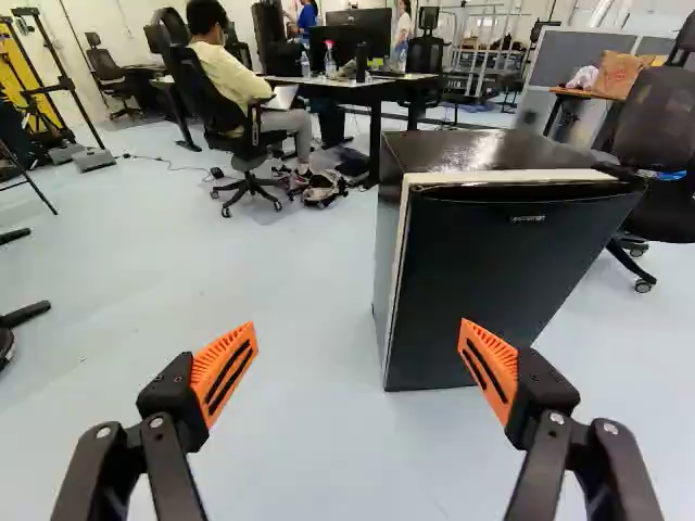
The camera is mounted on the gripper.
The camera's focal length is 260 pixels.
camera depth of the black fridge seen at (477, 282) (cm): 61
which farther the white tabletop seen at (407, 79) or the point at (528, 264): white tabletop seen at (407, 79)
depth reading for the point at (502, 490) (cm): 75
